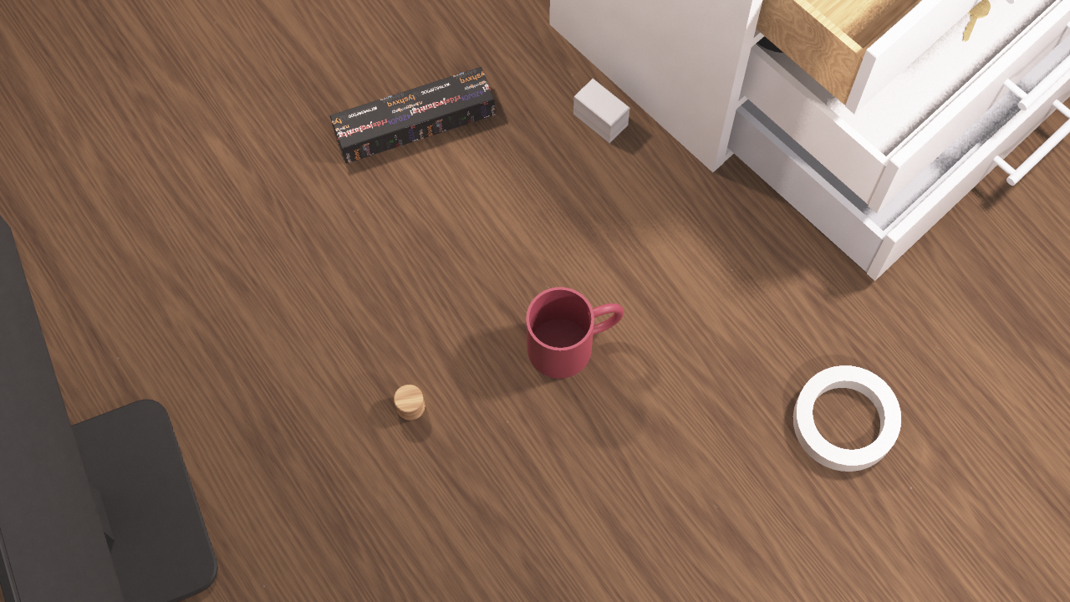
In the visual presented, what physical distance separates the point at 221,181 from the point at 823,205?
67.4 centimetres

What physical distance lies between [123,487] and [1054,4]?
42.44 inches

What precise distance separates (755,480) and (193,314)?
0.635 meters

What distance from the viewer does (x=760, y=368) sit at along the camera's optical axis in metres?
1.631

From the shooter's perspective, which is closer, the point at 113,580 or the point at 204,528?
the point at 113,580

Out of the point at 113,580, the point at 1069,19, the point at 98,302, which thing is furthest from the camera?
the point at 98,302

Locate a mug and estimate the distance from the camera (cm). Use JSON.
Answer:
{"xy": [563, 329], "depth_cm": 164.5}

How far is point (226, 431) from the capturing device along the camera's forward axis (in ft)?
5.275

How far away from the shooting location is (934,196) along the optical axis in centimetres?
156.9

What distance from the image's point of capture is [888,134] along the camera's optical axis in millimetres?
1572

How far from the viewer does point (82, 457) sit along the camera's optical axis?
62.52 inches

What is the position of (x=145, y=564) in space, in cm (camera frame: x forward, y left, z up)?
(154.6, 39.8, -27.0)

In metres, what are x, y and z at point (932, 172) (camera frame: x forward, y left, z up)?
(1.694, -0.446, 0.144)

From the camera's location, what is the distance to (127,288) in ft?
5.478

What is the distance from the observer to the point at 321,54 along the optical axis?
177.8 centimetres

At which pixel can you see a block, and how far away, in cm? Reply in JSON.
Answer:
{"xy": [601, 110], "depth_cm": 169.9}

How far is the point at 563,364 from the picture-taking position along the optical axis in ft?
5.200

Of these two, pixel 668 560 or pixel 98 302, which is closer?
pixel 668 560

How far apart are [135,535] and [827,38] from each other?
85.2 cm
